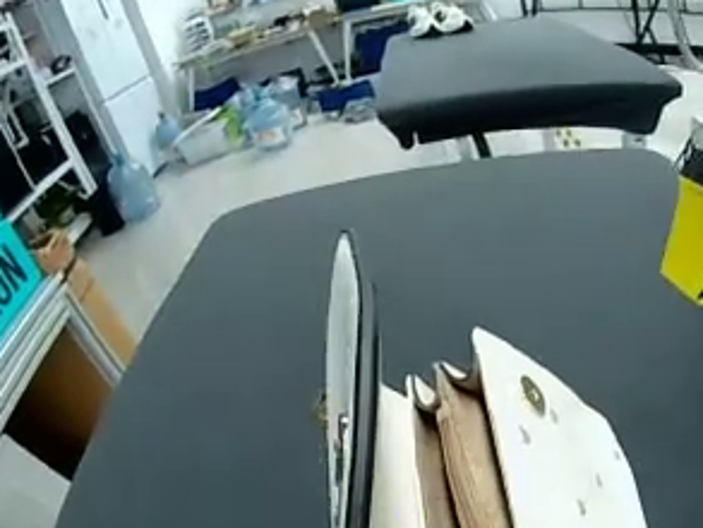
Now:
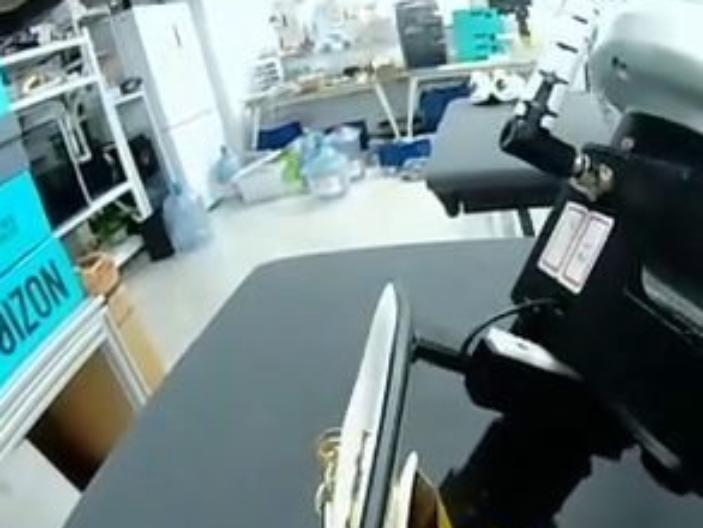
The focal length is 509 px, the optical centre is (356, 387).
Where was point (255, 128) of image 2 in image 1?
[191, 89]
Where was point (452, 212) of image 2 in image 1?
[406, 144]
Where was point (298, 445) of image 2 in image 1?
[290, 390]
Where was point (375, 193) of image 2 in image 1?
[320, 138]
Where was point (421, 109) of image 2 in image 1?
[357, 51]
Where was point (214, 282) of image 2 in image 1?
[170, 247]
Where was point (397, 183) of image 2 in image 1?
[341, 126]
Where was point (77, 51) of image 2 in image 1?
[3, 38]
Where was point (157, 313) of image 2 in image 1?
[117, 284]
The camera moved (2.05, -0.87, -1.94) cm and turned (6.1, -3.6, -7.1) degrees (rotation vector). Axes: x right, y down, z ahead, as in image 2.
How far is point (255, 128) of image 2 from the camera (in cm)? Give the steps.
Match in image 1: (191, 89)
Lens distortion: too large to triangulate
Estimated depth ≈ 421.2 cm
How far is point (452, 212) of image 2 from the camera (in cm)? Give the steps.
Match in image 1: (406, 144)
Lens distortion: too large to triangulate
Estimated depth ≈ 110.7 cm
